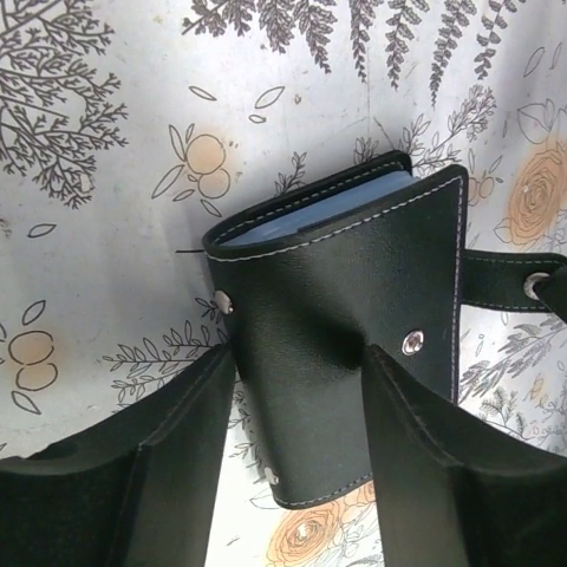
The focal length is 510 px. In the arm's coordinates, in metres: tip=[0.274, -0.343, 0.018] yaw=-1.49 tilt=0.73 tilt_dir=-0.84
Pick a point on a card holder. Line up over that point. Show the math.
Card holder: pixel (338, 284)
Going straight down, the gripper lands at: (297, 352)
Offset right in the image ≈ 0.006 m
Offset up in the image ≈ 0.025 m
Image right, in the arm's axes = (cos(yaw), sin(yaw)) = (cos(-1.49), sin(-1.49)) = (0.081, -0.997)
Image up, in the arm's axes = (-sin(yaw), cos(yaw)) = (0.997, 0.081)
Move = offset right · image right + offset up · image up = 0.006 · (0.081, -0.997) + 0.025 · (0.997, 0.081) = (0.025, -0.004) m
Target = tip + move = (0.274, -0.343) + (0.025, -0.004) = (0.299, -0.347) m
Distance to move = √(0.025² + (-0.004)²) = 0.025 m
Lined up to begin with (within 0.02 m)? 0.025 ≥ 0.02, so no
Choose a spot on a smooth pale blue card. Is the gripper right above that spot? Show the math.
Smooth pale blue card: pixel (359, 195)
Going straight down, the gripper lands at: (297, 352)
Offset right in the image ≈ 0.023 m
Offset up in the image ≈ 0.043 m
Image right, in the arm's axes = (cos(yaw), sin(yaw)) = (cos(-1.49), sin(-1.49)) = (0.081, -0.997)
Image up, in the arm's axes = (-sin(yaw), cos(yaw)) = (0.997, 0.081)
Move = offset right · image right + offset up · image up = 0.023 · (0.081, -0.997) + 0.043 · (0.997, 0.081) = (0.045, -0.019) m
Target = tip + move = (0.274, -0.343) + (0.045, -0.019) = (0.319, -0.362) m
Distance to move = √(0.045² + (-0.019)²) = 0.049 m
Lined up (within 0.02 m)? 0.049 ≥ 0.02, so no
